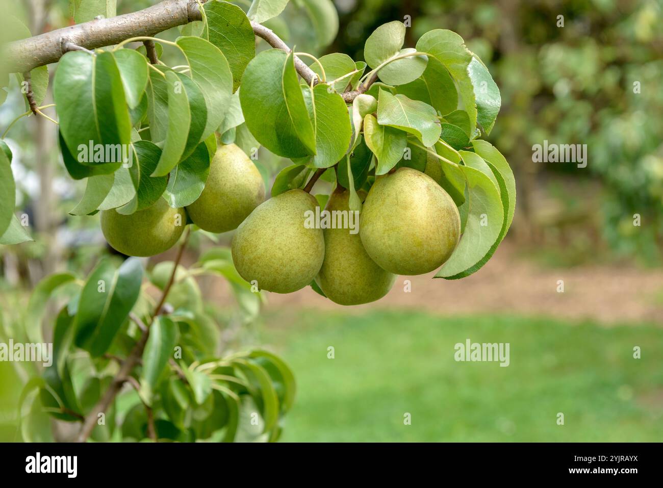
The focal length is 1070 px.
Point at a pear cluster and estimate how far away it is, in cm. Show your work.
Location: (300, 247)
Edge pixels: (101, 221), (459, 236)
Size in pixels = sqrt((459 - 101)**2 + (236 - 221)**2) = 358 px
True size ~ 27.2 cm
Distance = focal length * true size / size in pixels = 1070 * 27.2 / 358 = 81.3 cm
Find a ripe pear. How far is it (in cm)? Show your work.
Location: (350, 262)
Edge pixels: (331, 194), (362, 302)
Size in pixels = sqrt((362 - 331)**2 + (302 - 194)**2) = 112 px
True size ~ 8.6 cm
Distance = focal length * true size / size in pixels = 1070 * 8.6 / 112 = 82.2 cm
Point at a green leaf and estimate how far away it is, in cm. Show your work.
Location: (92, 101)
Edge pixels: (79, 51), (103, 162)
Size in pixels = sqrt((103 - 79)**2 + (162 - 51)**2) = 114 px
True size ~ 7.6 cm
Distance = focal length * true size / size in pixels = 1070 * 7.6 / 114 = 71.3 cm
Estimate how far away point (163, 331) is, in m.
1.18
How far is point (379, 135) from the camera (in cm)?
77.8
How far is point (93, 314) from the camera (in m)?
1.12
